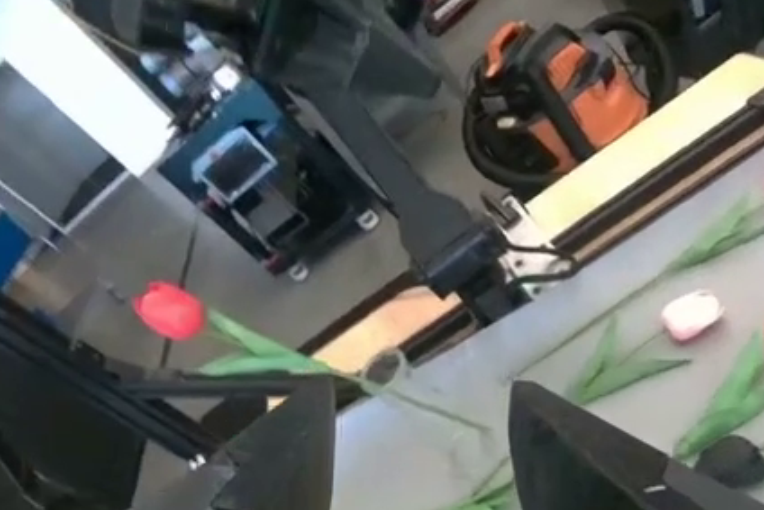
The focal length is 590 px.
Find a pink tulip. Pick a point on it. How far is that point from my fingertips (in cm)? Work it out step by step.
Where the fingertips would meet: pixel (428, 399), depth ≈ 10.9 cm
Pink tulip: pixel (691, 314), depth ≈ 47.7 cm
Forward = object depth − fingertip depth = 47.7 − 10.9 = 36.8 cm
Right of the fingertips ≈ 25.1 cm
Down from the fingertips ≈ -0.7 cm
Total distance = √(forward² + right² + down²) = √(36.8² + 25.1² + (-0.7)²) = 44.6 cm
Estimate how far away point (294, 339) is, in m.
2.524
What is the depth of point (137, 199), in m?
4.608
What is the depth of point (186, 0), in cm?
23.3
